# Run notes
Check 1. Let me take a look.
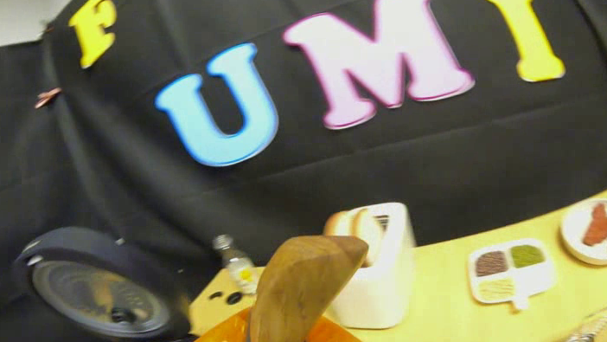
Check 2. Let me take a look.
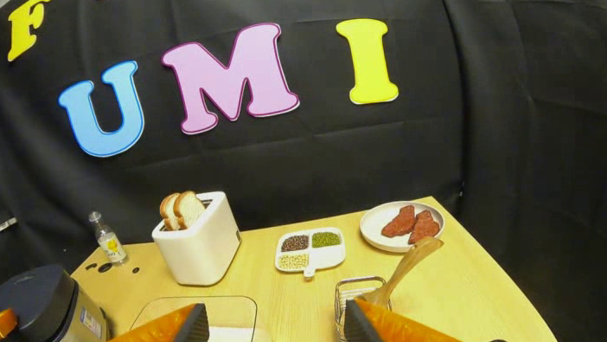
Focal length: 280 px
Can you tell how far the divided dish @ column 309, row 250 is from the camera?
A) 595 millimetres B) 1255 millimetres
A)
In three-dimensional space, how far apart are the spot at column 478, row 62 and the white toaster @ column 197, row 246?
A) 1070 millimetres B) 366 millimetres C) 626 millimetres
A)
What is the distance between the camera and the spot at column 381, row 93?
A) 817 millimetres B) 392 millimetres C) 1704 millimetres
A)
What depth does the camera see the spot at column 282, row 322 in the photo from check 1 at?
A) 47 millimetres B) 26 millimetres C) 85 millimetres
C)
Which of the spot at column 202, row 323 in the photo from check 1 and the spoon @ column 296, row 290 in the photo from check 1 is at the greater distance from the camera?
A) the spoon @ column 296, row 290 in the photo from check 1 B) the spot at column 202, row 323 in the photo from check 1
B)
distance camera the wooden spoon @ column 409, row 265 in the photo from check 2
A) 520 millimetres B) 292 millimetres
B)
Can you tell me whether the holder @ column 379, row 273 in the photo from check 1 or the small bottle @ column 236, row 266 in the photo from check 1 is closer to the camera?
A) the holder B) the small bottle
A)
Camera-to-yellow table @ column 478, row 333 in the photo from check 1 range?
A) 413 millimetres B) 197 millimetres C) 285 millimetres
C)
